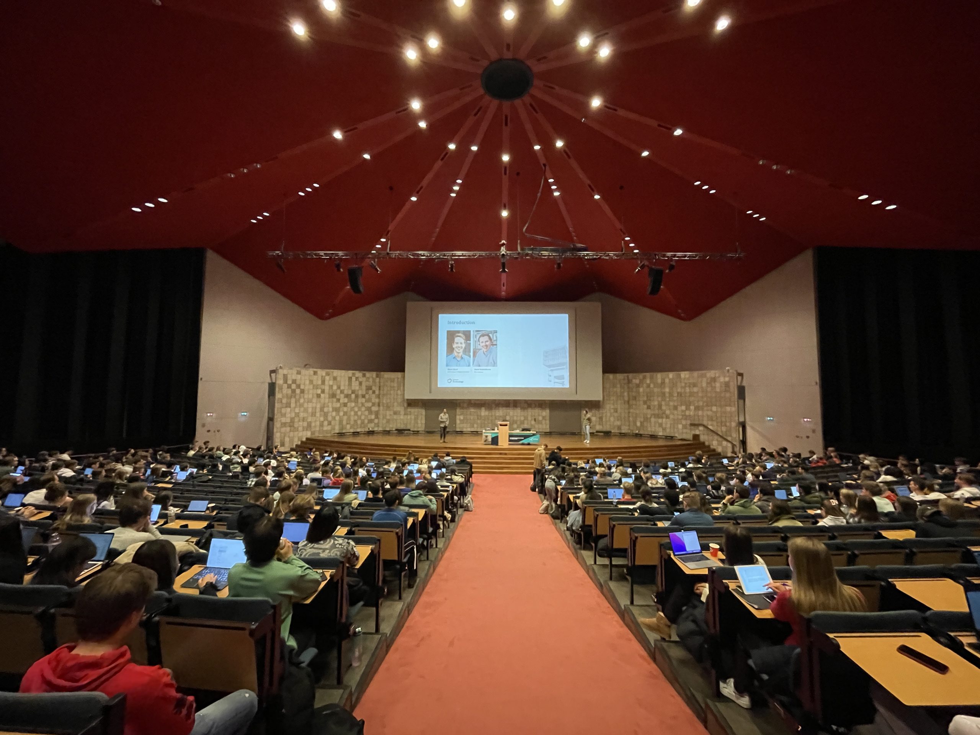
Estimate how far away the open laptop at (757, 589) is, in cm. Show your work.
Opposite edges: (751, 565), (761, 609)
True span: about 27.8 cm
Span in pixels = sqrt((761 - 751)^2 + (609 - 565)^2) = 45 px
Focal length: about 480 px
Distance from the camera = focal length * true span / span in pixels = 480 * 27.8 / 45 = 296.5 cm
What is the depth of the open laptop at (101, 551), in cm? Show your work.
Opposite edges: (80, 535), (113, 535)
True span: about 24.1 cm
Span in pixels = 113 - 80 = 33 px
Distance from the camera = focal length * true span / span in pixels = 480 * 24.1 / 33 = 350.5 cm
